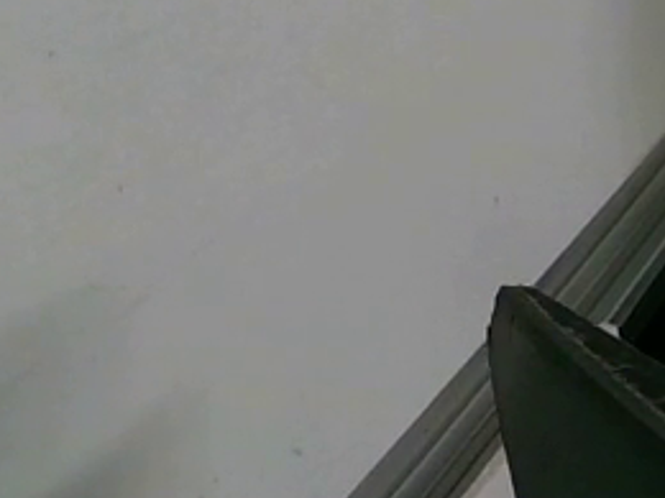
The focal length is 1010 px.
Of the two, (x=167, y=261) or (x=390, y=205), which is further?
(x=390, y=205)

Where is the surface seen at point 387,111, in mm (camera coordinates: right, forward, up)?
(17, 319, 44)

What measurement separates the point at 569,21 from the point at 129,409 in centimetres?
26.7

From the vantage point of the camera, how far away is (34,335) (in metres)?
0.22

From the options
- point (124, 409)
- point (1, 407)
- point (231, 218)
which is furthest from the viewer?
point (231, 218)

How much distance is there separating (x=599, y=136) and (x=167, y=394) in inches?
10.38

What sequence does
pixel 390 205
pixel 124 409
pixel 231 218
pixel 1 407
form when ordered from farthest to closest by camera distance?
pixel 390 205
pixel 231 218
pixel 124 409
pixel 1 407

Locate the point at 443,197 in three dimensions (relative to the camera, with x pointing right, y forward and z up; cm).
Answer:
(3.7, 34.5, 1.8)

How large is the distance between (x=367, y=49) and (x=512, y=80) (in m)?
0.09

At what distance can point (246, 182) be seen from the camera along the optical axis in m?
0.27

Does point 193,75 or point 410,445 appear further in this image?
point 410,445

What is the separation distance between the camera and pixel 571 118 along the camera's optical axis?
420 millimetres

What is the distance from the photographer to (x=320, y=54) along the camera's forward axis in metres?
0.29

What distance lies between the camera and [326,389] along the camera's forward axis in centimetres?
29.6

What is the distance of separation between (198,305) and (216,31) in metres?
0.07

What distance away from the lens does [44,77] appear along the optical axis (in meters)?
0.22

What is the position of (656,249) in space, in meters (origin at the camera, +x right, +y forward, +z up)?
(0.152, 0.488, 0.001)

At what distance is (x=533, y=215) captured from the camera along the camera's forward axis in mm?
393

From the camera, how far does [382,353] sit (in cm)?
31.7

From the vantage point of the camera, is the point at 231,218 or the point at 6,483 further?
the point at 231,218

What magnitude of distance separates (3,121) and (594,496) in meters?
0.15

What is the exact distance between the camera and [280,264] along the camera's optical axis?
280 mm

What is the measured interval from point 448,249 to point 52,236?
16.2 centimetres
